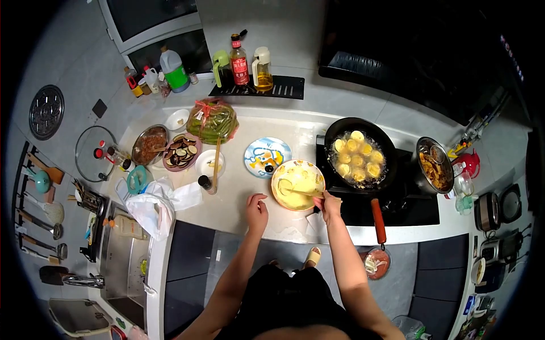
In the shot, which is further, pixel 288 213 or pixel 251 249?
pixel 288 213

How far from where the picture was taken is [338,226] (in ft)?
1.47

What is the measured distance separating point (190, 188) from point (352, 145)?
2.427ft

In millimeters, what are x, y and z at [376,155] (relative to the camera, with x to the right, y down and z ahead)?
(452, -69, 660)

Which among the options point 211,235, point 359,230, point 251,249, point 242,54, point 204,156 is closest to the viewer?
point 251,249

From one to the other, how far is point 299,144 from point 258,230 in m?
0.48

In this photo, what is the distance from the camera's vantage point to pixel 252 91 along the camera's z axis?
663mm

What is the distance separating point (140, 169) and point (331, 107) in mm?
1006

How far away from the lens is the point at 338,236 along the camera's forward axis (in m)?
0.43

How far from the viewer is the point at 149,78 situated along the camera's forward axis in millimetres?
734

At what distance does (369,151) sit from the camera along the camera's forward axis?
666mm

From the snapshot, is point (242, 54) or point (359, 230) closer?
point (242, 54)

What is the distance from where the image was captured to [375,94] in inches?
25.79

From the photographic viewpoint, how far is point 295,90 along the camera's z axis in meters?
0.67

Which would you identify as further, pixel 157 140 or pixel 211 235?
pixel 211 235

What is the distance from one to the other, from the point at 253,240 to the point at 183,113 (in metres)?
0.83

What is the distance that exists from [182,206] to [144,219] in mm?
193

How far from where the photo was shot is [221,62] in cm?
57.6

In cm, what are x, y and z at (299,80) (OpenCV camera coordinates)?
(11.7, -39.2, 67.5)

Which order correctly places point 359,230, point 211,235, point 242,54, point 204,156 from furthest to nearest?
1. point 211,235
2. point 204,156
3. point 359,230
4. point 242,54

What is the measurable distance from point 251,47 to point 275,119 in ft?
1.32

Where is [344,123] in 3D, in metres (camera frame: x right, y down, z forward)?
(0.299, -0.200, 0.665)

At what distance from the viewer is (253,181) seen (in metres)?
0.73
